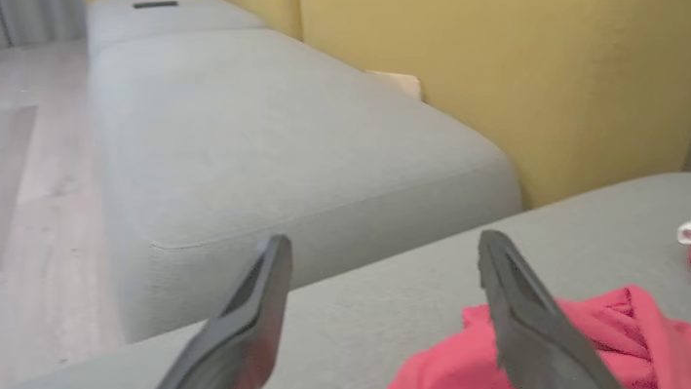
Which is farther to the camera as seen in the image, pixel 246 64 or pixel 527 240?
pixel 246 64

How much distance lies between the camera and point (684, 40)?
2.079 feet

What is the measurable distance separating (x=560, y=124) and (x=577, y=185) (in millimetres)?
99

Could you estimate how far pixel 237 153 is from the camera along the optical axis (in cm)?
65.9

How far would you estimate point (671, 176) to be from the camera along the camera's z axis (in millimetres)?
589

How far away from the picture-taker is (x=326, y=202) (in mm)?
587

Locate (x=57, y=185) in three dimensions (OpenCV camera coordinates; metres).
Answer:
(-0.802, -0.024, 1.385)

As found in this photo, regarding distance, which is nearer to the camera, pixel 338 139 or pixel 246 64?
pixel 338 139

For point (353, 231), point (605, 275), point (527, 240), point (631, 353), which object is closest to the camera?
point (631, 353)

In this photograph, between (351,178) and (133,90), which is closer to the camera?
(351,178)

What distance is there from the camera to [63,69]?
251.1cm

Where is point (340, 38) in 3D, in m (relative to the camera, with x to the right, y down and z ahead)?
(-0.010, -0.420, 1.298)

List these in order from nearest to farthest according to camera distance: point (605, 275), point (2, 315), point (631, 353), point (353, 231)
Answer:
1. point (631, 353)
2. point (605, 275)
3. point (353, 231)
4. point (2, 315)

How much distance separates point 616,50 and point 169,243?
23.86 inches

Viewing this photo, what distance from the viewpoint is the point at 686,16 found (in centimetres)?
61.5

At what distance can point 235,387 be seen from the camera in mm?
75

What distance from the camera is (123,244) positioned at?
1.868 feet

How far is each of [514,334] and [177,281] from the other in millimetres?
495

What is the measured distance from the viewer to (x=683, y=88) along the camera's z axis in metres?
0.682

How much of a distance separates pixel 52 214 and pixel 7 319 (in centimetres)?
39.0

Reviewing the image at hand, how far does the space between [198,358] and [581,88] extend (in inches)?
27.09

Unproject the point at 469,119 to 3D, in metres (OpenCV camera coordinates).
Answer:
(0.226, -0.137, 0.857)

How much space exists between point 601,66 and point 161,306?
2.049 feet
